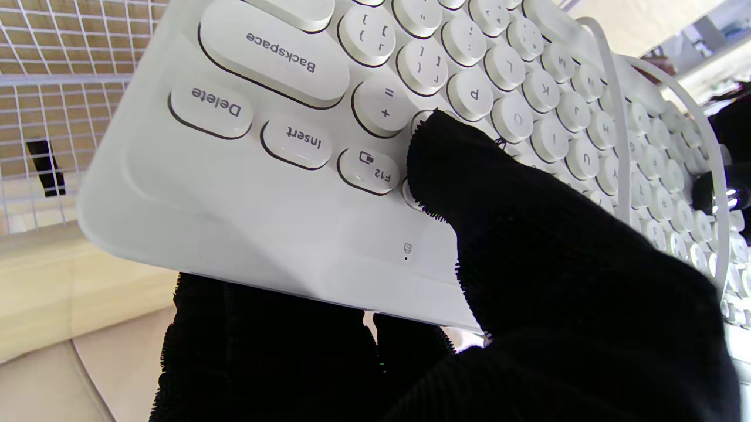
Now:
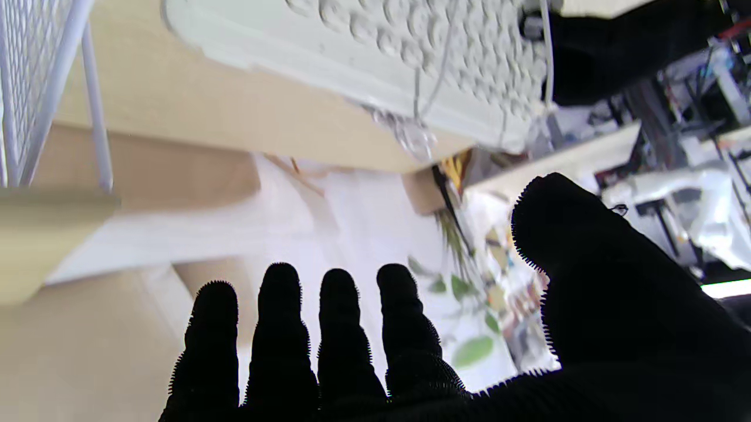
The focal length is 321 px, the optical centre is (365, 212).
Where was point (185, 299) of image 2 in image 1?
[401, 247]
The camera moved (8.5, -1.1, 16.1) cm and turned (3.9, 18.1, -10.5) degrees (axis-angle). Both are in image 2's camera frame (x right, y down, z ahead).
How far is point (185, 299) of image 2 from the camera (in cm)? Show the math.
In image 1: (401, 247)
Lens distortion: small
With the camera's turn undone = (401, 247) rotated by (-3.9, -18.1, 10.5) degrees = (290, 267)
Shift in x = 290 - 185 = 105 px
Pixels from centre = 290 - 365 = -75 px
Depth = (focal length · move right - pixels from centre · move ahead) / shift = (321 · 8.5 - (-75) · 16.1) / 105 = (2728.5 - (-1207.5)) / 105 = 3936 / 105 = 37.5 cm
